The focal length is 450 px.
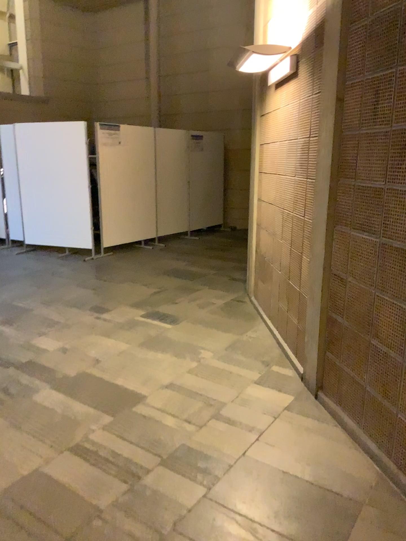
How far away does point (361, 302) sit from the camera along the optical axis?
7.43ft

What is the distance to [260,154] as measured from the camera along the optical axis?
13.0 feet

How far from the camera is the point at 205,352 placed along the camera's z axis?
3432 mm

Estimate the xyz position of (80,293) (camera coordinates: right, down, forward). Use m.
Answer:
(-1.33, 0.32, 4.90)

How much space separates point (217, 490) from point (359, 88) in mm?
2001

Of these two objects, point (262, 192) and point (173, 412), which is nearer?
point (173, 412)

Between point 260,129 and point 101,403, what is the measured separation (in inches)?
105

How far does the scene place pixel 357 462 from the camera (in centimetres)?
219

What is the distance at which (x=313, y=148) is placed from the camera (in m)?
2.67

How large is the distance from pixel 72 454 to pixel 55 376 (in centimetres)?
88

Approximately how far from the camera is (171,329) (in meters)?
3.89

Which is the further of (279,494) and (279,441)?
(279,441)

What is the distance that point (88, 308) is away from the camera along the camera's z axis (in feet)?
14.5

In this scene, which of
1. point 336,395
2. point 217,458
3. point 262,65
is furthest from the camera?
point 262,65

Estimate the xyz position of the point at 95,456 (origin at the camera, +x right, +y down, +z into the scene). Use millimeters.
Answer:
(-535, 960, 2244)

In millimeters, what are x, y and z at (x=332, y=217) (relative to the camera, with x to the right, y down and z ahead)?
(729, -263, 2520)

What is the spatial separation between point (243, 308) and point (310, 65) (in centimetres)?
240

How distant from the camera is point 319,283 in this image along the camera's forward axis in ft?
8.78

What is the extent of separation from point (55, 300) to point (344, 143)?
3396 mm

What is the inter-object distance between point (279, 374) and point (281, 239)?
1010mm

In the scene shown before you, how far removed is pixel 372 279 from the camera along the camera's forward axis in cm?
216

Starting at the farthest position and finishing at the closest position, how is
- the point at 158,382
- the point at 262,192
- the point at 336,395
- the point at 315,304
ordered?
the point at 262,192
the point at 158,382
the point at 315,304
the point at 336,395
